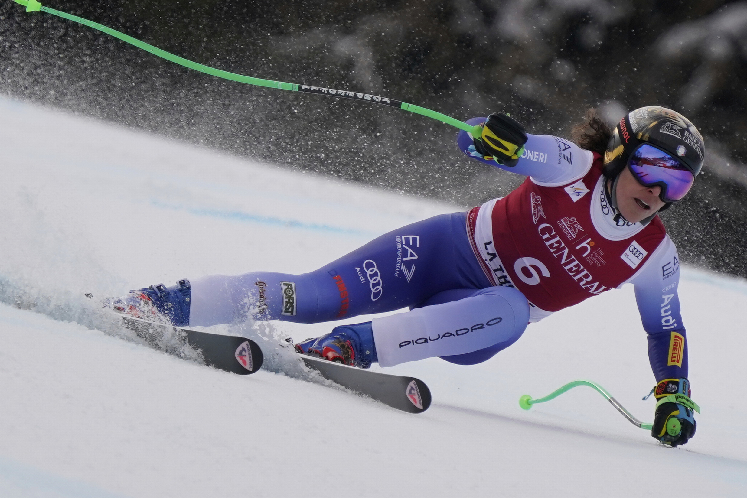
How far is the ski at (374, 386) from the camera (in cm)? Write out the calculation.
Opposite edges: (304, 363), (431, 396)
Actual size: about 33.1 cm
Size in the image = sqrt((431 - 304)^2 + (396 - 363)^2) = 131 px
Focal length: about 8550 px
Depth = focal length * actual size / size in the image = 8550 * 33.1 / 131 = 2160.3 cm
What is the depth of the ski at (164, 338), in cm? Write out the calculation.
Opposite edges: (123, 322), (263, 360)
Actual size: about 36.6 cm
Size in the image = sqrt((263 - 123)^2 + (360 - 322)^2) = 145 px
Depth = focal length * actual size / size in the image = 8550 * 36.6 / 145 = 2158.1 cm
